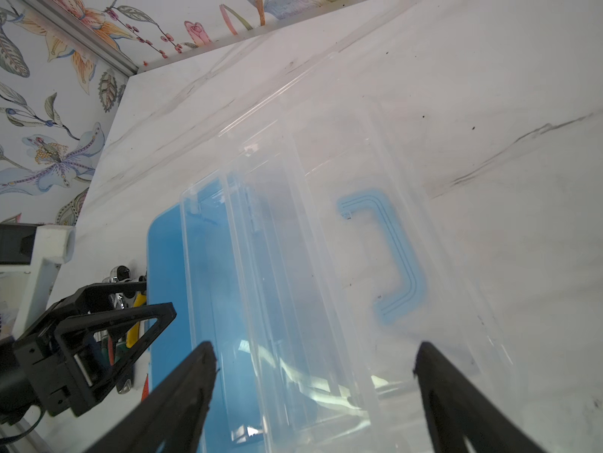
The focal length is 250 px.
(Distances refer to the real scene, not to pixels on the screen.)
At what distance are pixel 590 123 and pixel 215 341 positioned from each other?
1.429 ft

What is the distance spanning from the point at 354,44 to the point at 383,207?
232 millimetres

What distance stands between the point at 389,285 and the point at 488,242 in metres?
0.096

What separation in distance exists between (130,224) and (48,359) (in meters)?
0.323

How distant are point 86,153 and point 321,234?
0.677 metres

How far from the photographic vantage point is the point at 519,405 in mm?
193

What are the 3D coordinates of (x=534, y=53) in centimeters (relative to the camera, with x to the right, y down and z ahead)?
(23.6, -16.4, 23.8)

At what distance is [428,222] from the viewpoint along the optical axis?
0.824 ft

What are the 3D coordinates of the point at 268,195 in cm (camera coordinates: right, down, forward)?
(-4.5, -4.1, 35.4)

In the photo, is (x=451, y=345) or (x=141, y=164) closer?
(x=451, y=345)

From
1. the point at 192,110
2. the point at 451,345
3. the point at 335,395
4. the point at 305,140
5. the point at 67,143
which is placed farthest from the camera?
the point at 67,143

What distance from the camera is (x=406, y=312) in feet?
0.799

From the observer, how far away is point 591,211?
0.640 feet

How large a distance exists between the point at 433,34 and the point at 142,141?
0.564 meters

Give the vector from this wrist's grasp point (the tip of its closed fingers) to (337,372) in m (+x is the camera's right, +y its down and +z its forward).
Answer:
(0.034, 0.091, 0.165)

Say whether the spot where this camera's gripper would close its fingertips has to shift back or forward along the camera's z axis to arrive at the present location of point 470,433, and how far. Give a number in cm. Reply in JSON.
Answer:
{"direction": "back", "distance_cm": 3.2}

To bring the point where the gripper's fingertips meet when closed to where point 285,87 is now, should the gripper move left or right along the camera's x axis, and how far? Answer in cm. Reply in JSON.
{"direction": "left", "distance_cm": 2.8}

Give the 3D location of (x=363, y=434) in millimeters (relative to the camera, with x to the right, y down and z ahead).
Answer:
(58, 178, 239)

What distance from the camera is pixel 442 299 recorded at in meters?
0.231

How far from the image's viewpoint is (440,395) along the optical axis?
79 millimetres

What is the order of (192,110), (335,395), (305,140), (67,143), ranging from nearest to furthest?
(335,395)
(305,140)
(192,110)
(67,143)

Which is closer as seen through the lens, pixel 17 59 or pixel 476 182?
pixel 476 182

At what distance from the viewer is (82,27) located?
0.583m

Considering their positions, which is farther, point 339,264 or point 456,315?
point 339,264

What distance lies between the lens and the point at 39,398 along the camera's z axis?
213 mm

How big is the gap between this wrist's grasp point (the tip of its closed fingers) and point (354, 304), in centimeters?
18.1

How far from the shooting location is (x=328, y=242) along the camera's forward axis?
29.7 cm
